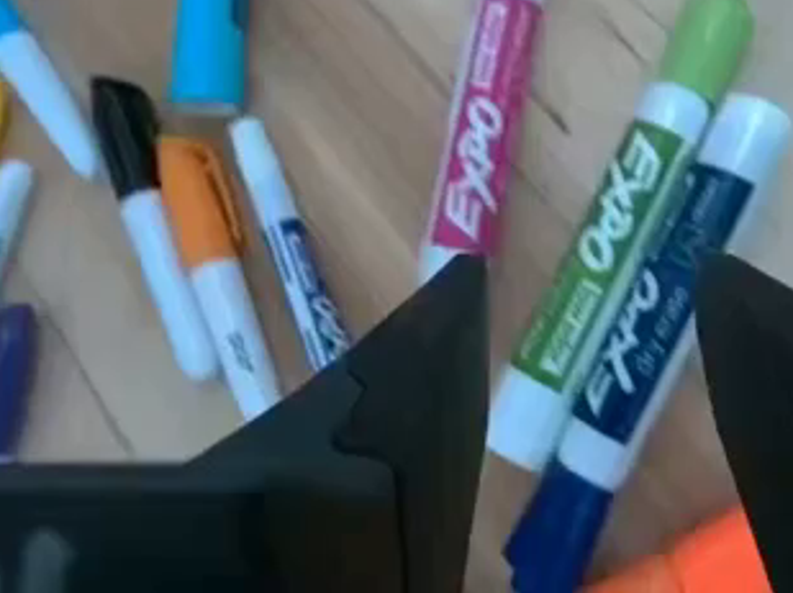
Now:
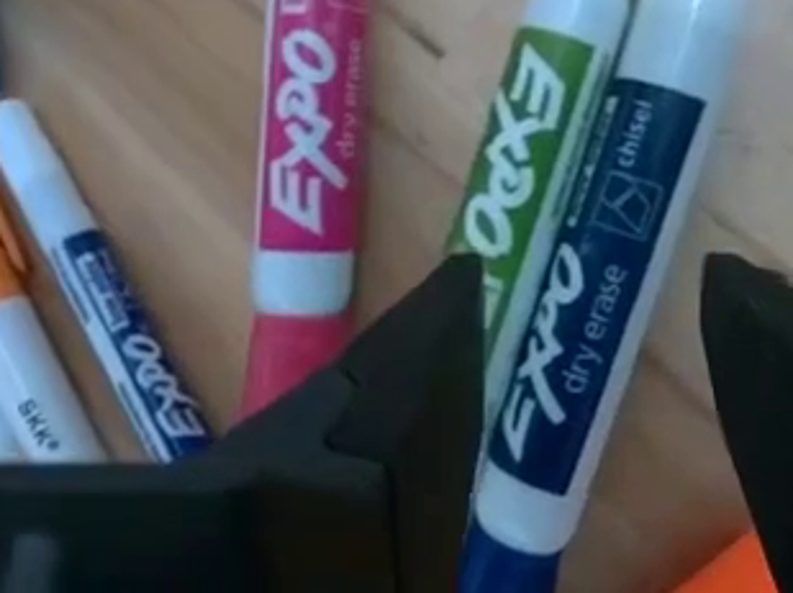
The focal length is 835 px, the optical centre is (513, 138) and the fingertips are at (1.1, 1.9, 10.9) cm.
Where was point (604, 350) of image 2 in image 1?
[666, 344]
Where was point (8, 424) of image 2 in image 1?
[216, 348]
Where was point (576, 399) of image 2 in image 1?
[642, 377]
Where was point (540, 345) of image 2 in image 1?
[620, 337]
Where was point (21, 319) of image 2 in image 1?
[234, 275]
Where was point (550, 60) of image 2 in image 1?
[653, 143]
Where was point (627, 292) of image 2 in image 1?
[686, 307]
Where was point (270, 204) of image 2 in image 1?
[444, 214]
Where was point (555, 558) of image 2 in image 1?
[611, 497]
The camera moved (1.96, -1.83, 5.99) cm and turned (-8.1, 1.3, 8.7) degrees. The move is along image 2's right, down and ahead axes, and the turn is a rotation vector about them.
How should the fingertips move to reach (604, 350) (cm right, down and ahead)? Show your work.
In image 1: (666, 344)
Lens distortion: small
With the camera's turn undone = (666, 344) rotated by (8.1, -1.3, -8.7) degrees = (663, 199)
Disparity in y = 199 - 350 = -151 px
Pixels from centre = 199 - 138 = 61 px
Depth = (focal length * move down - pixels from centre * move ahead) / disparity = (835 * (-1.83) - 61 * 5.99) / (-151) = (-1528.05 - 365.39) / (-151) = -1893.44 / (-151) = 12.5 cm
Right of the camera = (x - centre x) * depth / focal length = (604 - 513) * 12.5 / 835 = 1.4 cm
Down from the camera = (y - centre y) * depth / focal length = (350 - 138) * 12.5 / 835 = 3.2 cm
Offset = (right, down, depth) - fingertips = (1.4, 3.2, 12.5) - (1.1, 1.9, 10.9) = (0.3, 1.3, 1.6) cm
If I closed now, would that point be between the fingertips? no
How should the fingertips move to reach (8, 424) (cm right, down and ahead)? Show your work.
In image 1: (216, 348)
Lens distortion: small
With the camera's turn undone = (216, 348) rotated by (8.1, -1.3, -8.7) degrees = (229, 270)
Disparity in x = 229 - 8 = 221 px
Pixels from centre = 229 - 513 = -284 px
Depth = (focal length * move right - pixels from centre * move ahead) / disparity = (835 * 1.96 - (-284) * 5.99) / 221 = (1636.6 - (-1701.16)) / 221 = 3337.76 / 221 = 15.1 cm
Right of the camera = (x - centre x) * depth / focal length = (8 - 513) * 15.1 / 835 = -9.1 cm
Down from the camera = (y - centre y) * depth / focal length = (424 - 138) * 15.1 / 835 = 5.2 cm
Offset = (right, down, depth) - fingertips = (-9.1, 5.2, 15.1) - (1.1, 1.9, 10.9) = (-10.2, 3.3, 4.2) cm
If I closed now, would that point be between the fingertips? no
